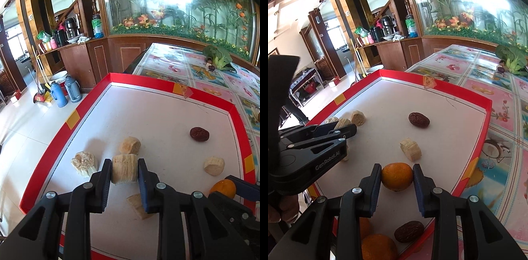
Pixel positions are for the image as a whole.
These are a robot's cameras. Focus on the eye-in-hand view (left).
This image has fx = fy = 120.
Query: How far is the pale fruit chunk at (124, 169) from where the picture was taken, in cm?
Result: 9.8 cm
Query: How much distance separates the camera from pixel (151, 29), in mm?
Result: 901 mm
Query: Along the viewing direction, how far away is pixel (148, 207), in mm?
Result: 63 mm
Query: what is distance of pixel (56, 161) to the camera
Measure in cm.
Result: 12.5 cm
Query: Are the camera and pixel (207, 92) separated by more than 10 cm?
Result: yes
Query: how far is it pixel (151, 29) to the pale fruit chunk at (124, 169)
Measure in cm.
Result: 132.3 cm
